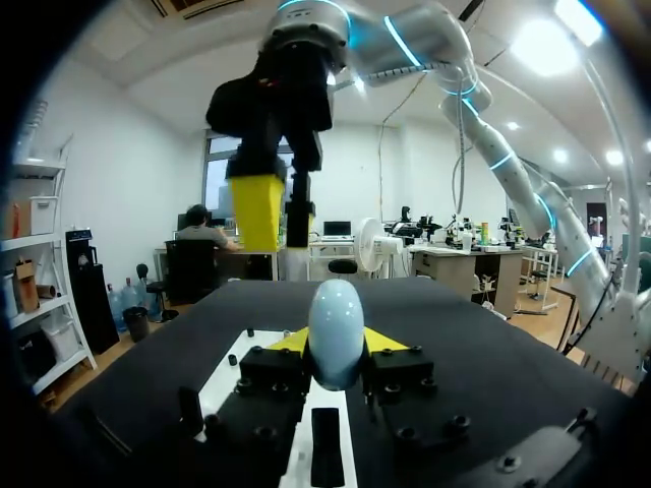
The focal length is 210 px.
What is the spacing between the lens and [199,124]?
7.405 ft

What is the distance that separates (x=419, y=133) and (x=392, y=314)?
9.772 ft

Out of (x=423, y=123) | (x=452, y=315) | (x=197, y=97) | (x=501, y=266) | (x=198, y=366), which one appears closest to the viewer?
(x=198, y=366)

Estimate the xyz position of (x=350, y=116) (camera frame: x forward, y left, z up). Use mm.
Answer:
(2536, -209, 1817)

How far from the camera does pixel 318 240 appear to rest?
217.9cm

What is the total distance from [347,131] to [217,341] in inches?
119.54

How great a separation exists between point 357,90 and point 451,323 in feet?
8.239

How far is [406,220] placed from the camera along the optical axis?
203.1 centimetres

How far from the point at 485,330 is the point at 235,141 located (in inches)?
141.05

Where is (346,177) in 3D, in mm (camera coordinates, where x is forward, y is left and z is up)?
(2757, -149, 954)

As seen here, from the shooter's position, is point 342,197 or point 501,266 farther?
point 342,197

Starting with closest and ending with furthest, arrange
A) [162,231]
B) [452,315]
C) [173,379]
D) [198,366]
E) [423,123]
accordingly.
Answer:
[173,379]
[198,366]
[452,315]
[162,231]
[423,123]

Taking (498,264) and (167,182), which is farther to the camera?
(167,182)

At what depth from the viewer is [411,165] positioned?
8.562 ft

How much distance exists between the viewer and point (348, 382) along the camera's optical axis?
89 millimetres

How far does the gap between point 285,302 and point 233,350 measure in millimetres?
228

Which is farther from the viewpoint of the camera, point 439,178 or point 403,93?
point 439,178

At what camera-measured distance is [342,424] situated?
142 millimetres

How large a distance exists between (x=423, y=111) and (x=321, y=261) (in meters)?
2.376

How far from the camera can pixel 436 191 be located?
264.0cm

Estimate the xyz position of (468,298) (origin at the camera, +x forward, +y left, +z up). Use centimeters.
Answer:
(142.2, -105.0, -39.2)

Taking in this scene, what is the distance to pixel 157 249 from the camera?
6.114 feet

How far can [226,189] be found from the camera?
2.863m
